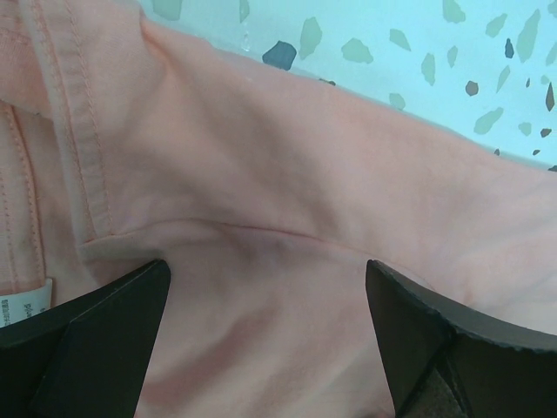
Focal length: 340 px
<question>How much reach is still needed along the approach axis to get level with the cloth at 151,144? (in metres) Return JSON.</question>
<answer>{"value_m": 0.023}</answer>
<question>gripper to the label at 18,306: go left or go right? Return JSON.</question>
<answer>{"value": "left"}</answer>
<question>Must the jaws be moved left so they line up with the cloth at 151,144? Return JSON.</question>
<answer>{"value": true}</answer>
